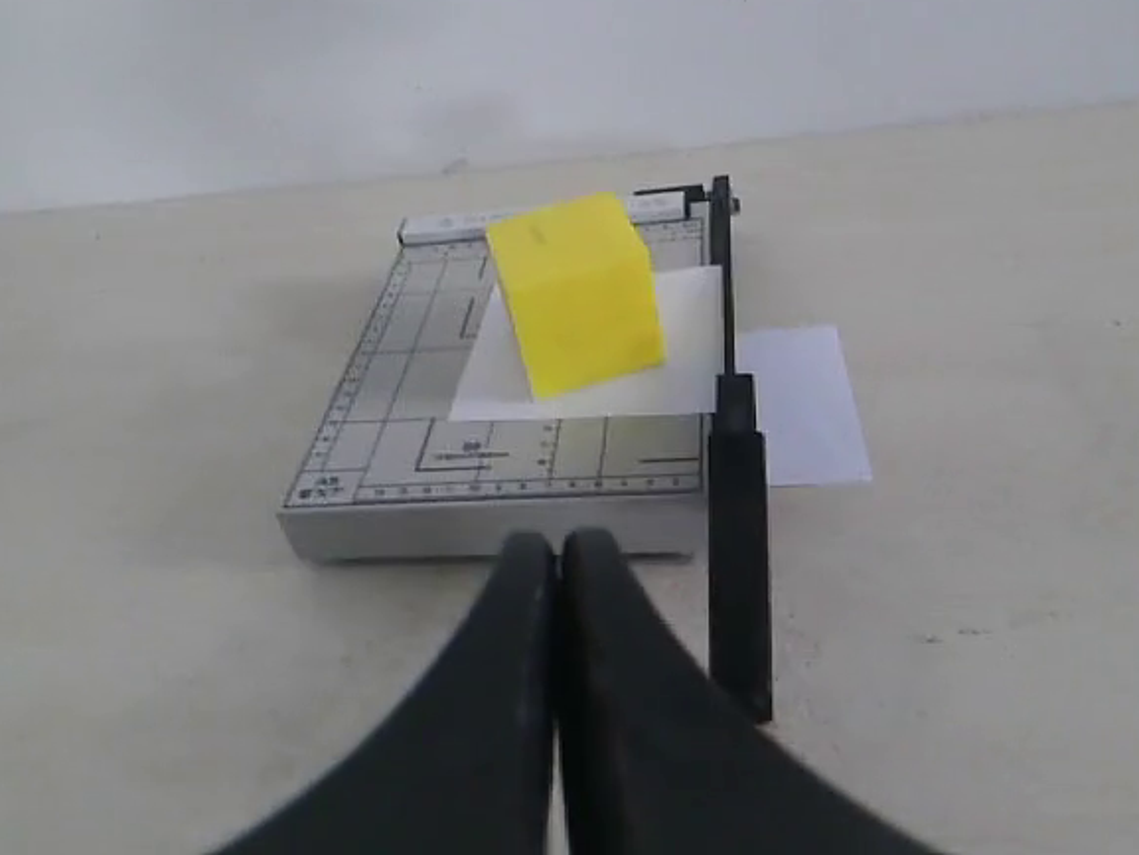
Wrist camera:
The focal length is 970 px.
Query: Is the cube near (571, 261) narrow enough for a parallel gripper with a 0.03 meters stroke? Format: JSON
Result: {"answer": false}
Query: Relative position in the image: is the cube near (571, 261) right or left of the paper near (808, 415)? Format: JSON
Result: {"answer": "left"}
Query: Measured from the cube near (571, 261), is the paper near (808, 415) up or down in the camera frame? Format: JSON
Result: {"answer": "down"}
